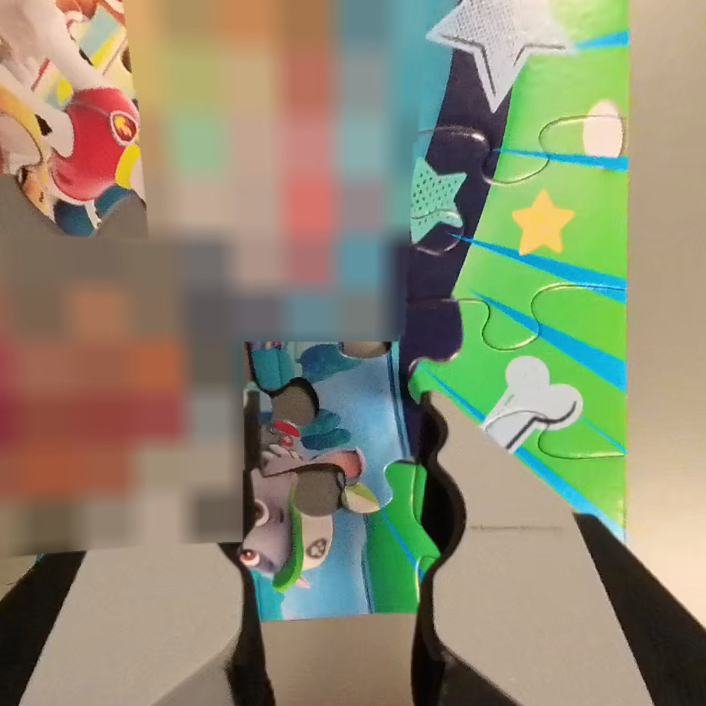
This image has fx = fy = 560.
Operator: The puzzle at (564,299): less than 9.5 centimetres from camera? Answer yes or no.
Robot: No
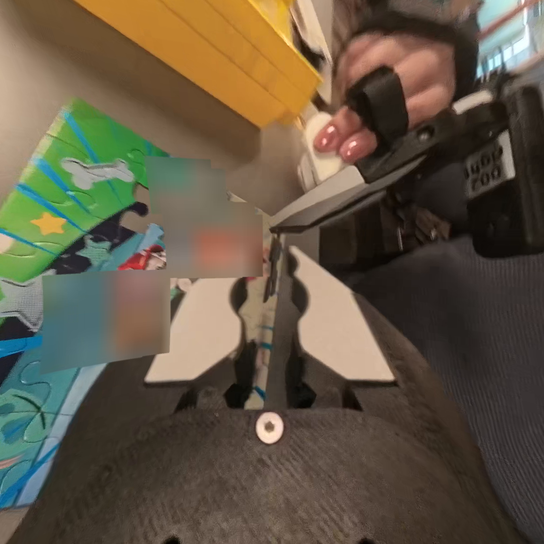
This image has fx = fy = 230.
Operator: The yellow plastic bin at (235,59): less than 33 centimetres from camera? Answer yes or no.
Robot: Yes
